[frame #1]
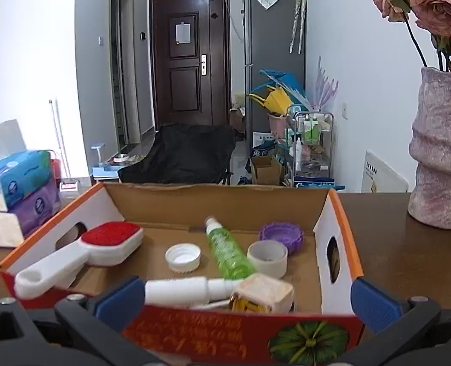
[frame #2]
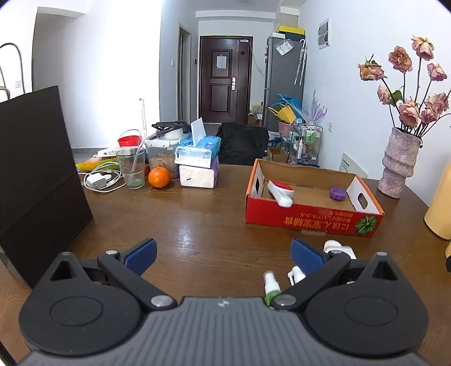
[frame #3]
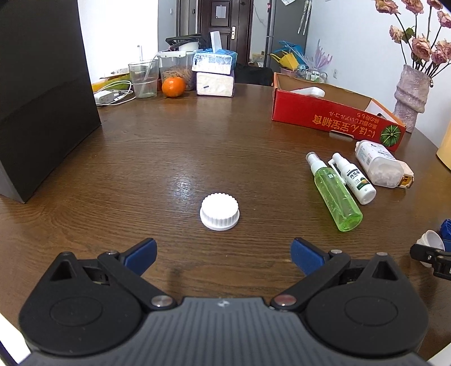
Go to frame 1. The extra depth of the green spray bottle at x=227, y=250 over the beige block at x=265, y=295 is 107 mm.
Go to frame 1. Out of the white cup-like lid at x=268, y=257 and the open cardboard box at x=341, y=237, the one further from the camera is the white cup-like lid.
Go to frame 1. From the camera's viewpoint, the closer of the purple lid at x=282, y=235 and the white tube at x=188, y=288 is the white tube.
